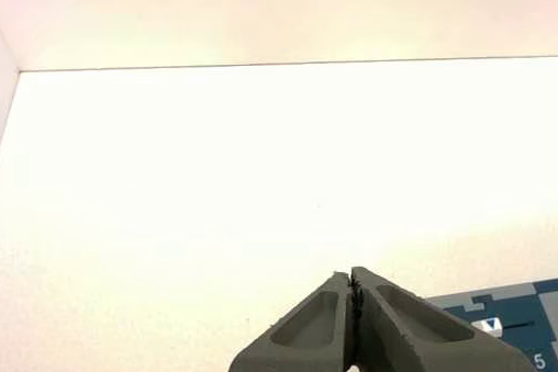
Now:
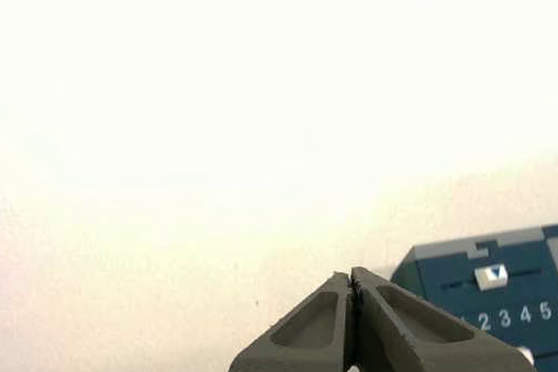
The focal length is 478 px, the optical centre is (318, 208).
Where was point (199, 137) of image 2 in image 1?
[215, 200]
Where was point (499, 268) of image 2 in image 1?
[493, 320]
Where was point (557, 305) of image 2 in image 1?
[550, 356]
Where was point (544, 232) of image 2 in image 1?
[535, 287]
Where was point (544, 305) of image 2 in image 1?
[538, 356]
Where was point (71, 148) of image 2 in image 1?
[98, 210]
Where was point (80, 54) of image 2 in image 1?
[110, 125]
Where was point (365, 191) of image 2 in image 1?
[369, 250]
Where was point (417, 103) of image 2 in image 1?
[417, 170]
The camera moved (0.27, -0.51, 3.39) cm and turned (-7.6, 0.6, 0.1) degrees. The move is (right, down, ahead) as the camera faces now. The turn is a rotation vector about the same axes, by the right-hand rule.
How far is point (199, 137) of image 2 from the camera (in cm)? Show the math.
Same point in image 1: (215, 200)
Lens distortion: small
Corrected for the turn = (215, 200) rotated by (7.6, -0.6, -0.1) degrees = (208, 136)
Disparity in x = 208 - 199 = 9 px, too small to triangulate
Depth: about 46.2 cm
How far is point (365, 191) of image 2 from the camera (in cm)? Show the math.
Same point in image 1: (369, 250)
Lens distortion: small
Corrected for the turn = (369, 250) rotated by (7.6, -0.6, -0.1) degrees = (364, 186)
Disparity in y = 186 - 191 = -5 px, too small to triangulate
Depth: about 45.1 cm
